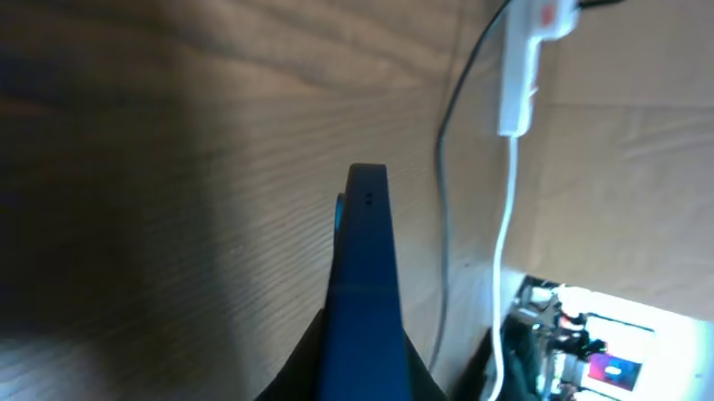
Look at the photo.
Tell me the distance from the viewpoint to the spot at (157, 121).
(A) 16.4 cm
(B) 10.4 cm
B

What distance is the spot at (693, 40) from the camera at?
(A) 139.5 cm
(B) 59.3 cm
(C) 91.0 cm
B

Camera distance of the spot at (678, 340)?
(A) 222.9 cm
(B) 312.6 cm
A

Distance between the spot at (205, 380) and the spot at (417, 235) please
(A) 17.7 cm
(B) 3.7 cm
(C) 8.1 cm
A

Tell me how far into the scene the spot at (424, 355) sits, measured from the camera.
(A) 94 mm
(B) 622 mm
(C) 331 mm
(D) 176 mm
C

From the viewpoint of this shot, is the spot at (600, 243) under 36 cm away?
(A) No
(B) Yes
A

